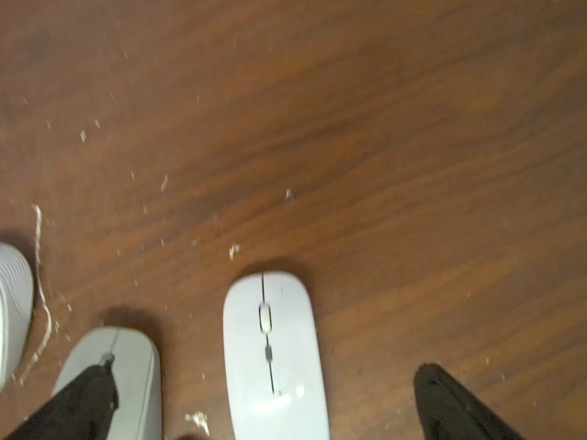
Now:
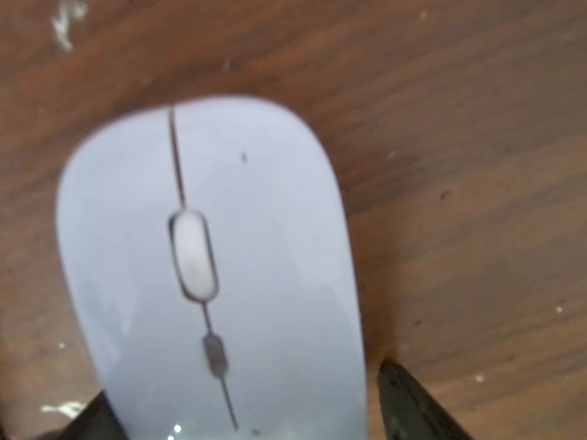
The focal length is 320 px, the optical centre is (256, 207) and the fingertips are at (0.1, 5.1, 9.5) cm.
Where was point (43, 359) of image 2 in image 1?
[193, 385]
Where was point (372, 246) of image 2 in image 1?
[323, 336]
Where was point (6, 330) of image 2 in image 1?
[182, 367]
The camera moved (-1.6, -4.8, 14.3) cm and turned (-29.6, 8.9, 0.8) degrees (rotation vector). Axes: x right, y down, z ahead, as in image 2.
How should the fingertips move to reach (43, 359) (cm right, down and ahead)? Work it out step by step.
In image 1: (193, 385)
Lens distortion: small, but non-square pixels can throw off triangulation
Depth ≈ 9.3 cm
Right of the camera ≈ -6.2 cm
Down from the camera ≈ 4.2 cm
Offset = (right, down, depth) − fingertips = (-6.2, 4.2, 9.3) − (0.1, 5.1, 9.5) = (-6.3, -0.9, -0.2) cm
If I closed now, would that point be between the fingertips? no
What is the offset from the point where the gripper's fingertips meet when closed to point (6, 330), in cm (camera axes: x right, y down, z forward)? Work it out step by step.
In image 1: (182, 367)
Lens distortion: small, but non-square pixels can throw off triangulation
Depth ≈ 9.0 cm
Right of the camera ≈ -7.0 cm
Down from the camera ≈ 3.2 cm
Offset = (right, down, depth) − fingertips = (-7.0, 3.2, 9.0) − (0.1, 5.1, 9.5) = (-7.1, -1.9, -0.5) cm
If I closed now, would that point be between the fingertips? no
